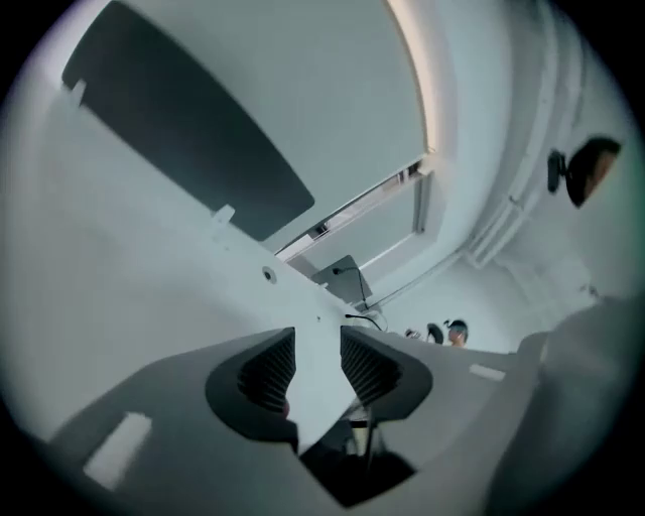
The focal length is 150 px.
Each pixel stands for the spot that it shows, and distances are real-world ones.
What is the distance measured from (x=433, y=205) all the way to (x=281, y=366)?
137.0 cm

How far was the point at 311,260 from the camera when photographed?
43.53 inches

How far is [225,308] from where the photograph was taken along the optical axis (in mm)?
264

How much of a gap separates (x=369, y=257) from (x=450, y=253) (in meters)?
1.634

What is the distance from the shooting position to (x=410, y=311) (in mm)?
2013

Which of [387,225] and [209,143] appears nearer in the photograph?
[209,143]

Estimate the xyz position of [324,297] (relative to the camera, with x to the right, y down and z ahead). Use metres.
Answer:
(0.023, 0.246, 0.878)

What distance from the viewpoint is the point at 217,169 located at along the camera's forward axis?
0.288 m

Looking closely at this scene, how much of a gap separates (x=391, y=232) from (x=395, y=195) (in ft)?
1.310

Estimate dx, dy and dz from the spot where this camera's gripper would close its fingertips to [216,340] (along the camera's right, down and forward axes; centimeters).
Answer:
(-18.5, 9.0, 10.0)

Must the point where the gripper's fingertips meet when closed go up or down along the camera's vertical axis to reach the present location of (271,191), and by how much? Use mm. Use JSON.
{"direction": "up", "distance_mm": 228}

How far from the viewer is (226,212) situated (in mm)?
374

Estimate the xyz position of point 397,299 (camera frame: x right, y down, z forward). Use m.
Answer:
(1.205, 0.679, 2.167)

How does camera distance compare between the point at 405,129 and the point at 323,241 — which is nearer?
the point at 405,129

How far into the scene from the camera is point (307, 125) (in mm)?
423

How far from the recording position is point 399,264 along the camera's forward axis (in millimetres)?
1403

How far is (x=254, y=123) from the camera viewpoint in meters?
0.244

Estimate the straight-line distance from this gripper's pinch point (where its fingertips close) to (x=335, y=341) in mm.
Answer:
661

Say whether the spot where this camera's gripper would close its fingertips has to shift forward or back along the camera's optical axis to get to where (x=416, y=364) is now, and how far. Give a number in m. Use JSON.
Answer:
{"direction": "back", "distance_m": 0.055}

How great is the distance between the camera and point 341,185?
0.675 m

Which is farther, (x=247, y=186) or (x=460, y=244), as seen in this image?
(x=460, y=244)

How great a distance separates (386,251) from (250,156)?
1447mm

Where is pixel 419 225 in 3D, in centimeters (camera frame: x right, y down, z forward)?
(93.9, -29.3, 126.9)

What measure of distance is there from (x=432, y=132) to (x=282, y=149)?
0.802 metres

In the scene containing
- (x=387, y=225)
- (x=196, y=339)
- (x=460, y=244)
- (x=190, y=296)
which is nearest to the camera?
(x=196, y=339)

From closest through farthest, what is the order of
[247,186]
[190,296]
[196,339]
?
[196,339], [190,296], [247,186]

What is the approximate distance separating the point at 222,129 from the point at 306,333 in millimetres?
615
